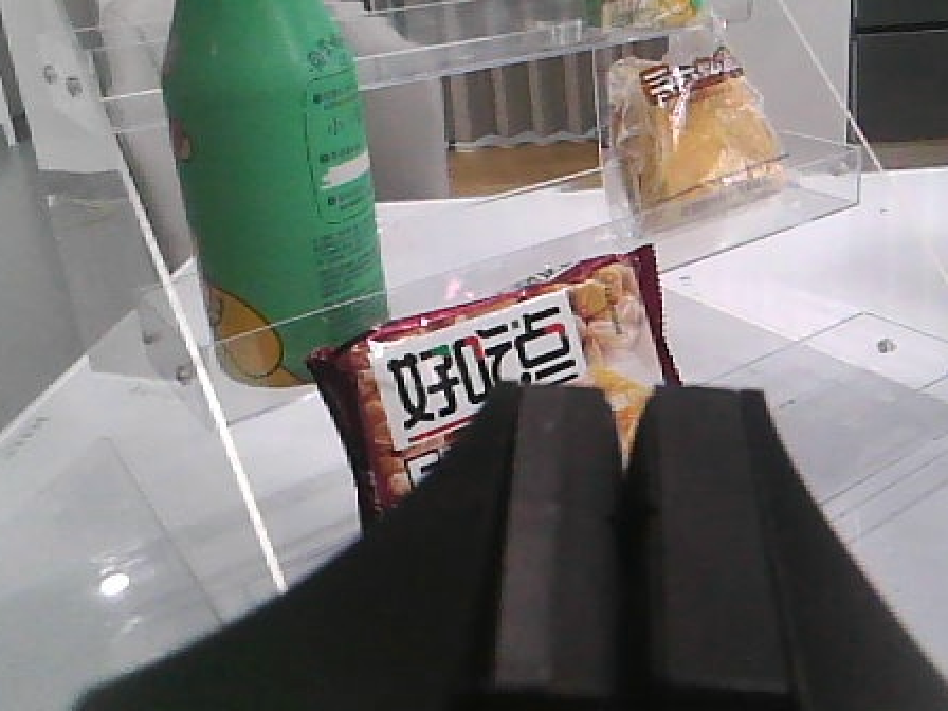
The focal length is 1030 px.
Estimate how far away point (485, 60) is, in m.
0.480
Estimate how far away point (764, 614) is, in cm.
7.6
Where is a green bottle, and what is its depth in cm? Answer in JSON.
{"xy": [259, 68], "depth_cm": 34.7}
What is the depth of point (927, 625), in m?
0.385
